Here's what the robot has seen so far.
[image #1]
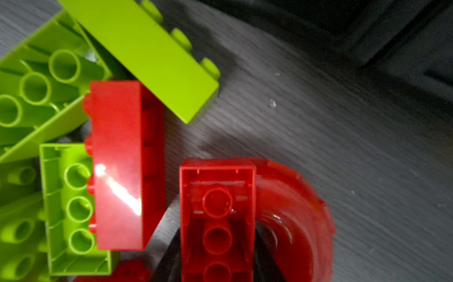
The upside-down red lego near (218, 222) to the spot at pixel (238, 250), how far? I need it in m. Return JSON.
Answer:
{"estimate_m": 0.016}
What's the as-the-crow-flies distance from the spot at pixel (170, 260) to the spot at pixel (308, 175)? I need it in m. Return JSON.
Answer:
{"estimate_m": 0.083}
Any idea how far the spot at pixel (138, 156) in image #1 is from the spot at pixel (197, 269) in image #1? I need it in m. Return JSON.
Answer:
{"estimate_m": 0.050}
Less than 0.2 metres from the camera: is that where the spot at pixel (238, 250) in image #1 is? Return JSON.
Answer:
{"estimate": true}
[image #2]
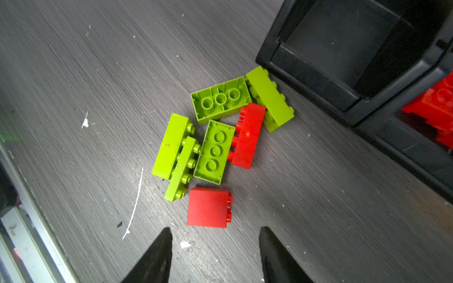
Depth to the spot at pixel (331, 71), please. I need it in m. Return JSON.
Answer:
{"estimate_m": 0.206}
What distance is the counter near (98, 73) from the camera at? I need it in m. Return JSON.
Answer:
{"estimate_m": 0.210}
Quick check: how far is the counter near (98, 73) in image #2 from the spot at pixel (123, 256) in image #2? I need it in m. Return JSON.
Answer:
{"estimate_m": 0.220}
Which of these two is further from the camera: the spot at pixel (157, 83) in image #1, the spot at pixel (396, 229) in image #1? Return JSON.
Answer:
{"estimate": "spot at pixel (396, 229) in image #1"}
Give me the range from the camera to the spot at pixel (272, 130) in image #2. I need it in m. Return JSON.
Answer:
{"estimate_m": 0.190}
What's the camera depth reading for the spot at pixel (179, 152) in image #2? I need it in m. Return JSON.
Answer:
{"estimate_m": 0.168}
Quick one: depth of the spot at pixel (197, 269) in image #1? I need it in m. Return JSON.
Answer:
{"estimate_m": 0.072}
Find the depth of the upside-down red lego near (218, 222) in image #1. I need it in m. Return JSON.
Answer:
{"estimate_m": 0.076}
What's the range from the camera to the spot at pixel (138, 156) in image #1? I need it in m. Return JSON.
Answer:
{"estimate_m": 0.066}
